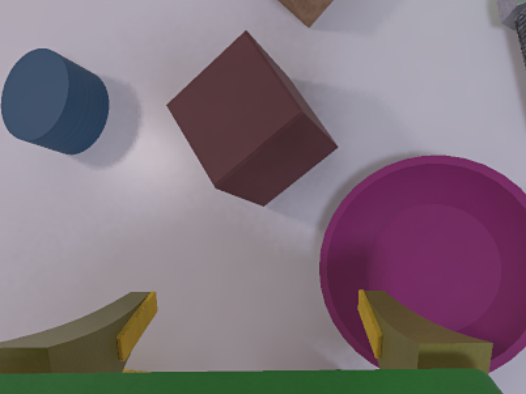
Q1. Find: distance between gripper tips and the cap at (54,102).
A: 15cm
B: 25cm
C: 9cm
A1. A

Q2. Looking at this frame, how far are the fingertips from the block at (250,123) (centimeters)? Round it.
A2. 6cm

Q3. Say whether the bowl at (441,253) is left of the gripper.
A: Yes
B: No
A3. B

Q4. How far should I advance the hand so its fingertips are level with pixel (317,340)?
A: 4cm
B: 6cm
C: 3cm
D: 9cm
A4. C

